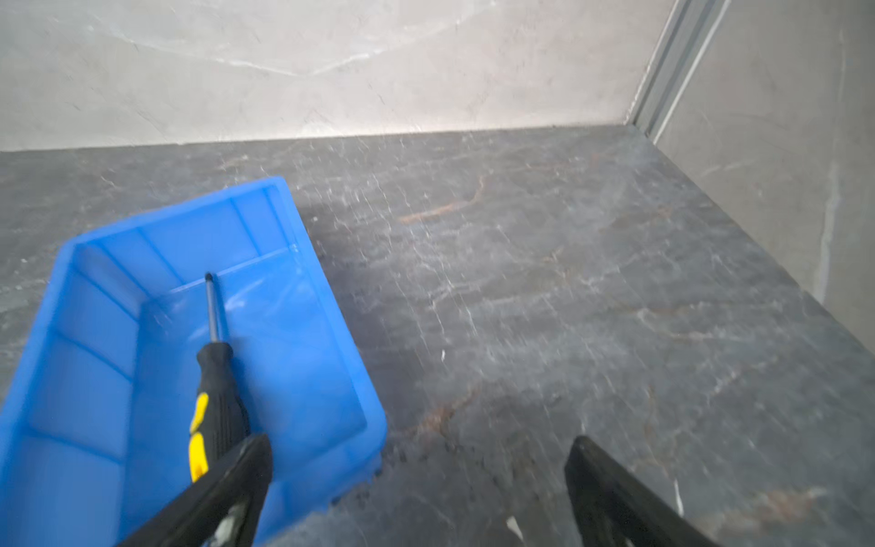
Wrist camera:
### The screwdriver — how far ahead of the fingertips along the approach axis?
2.5 in.

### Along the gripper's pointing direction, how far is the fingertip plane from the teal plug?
No teal plug in view, so I can't say.

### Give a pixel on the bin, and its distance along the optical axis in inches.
(85, 369), 6.1 in

